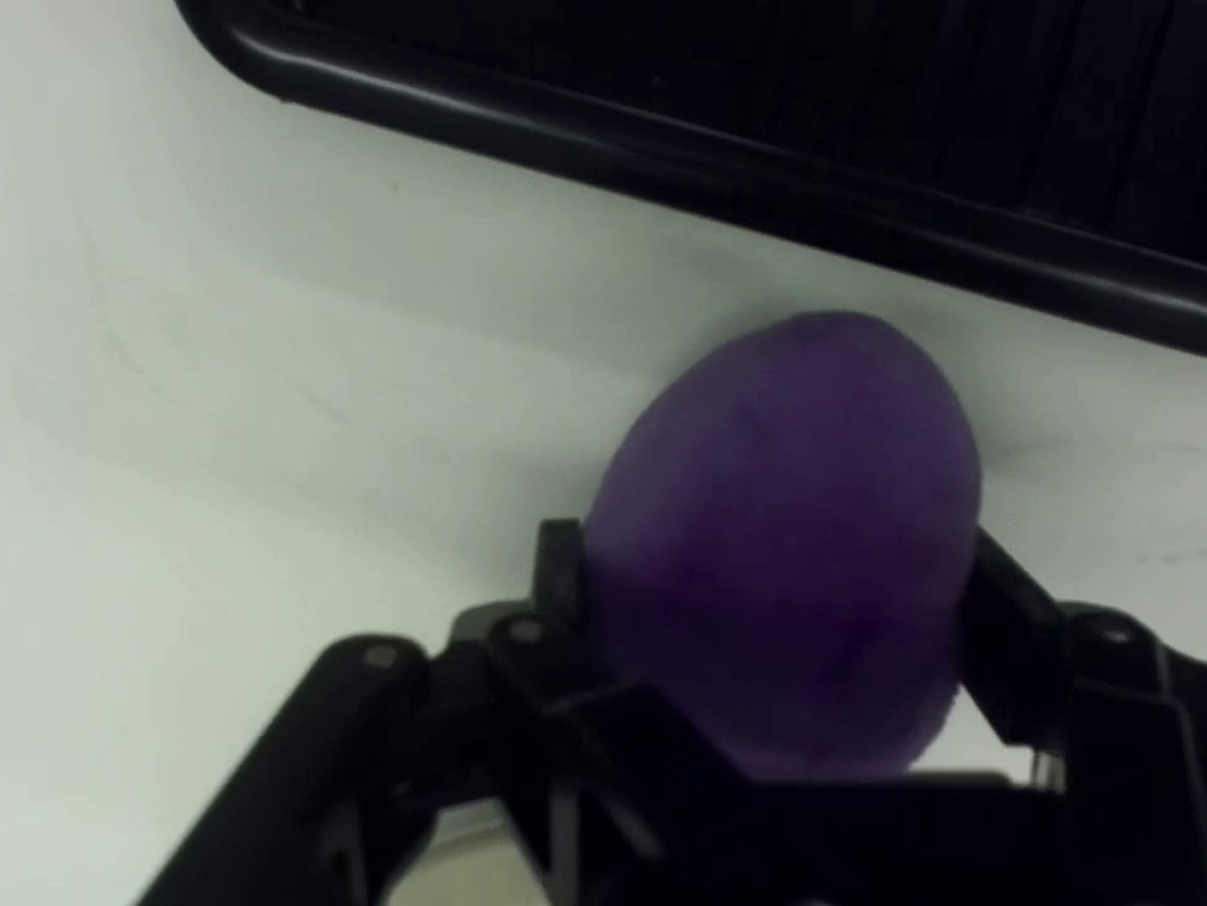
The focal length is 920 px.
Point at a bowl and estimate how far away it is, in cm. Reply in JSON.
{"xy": [472, 867], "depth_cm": 16.4}
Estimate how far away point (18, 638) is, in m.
0.202
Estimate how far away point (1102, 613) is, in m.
0.124
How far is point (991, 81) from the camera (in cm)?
18.6
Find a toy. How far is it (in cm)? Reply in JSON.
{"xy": [805, 477], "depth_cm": 14.3}
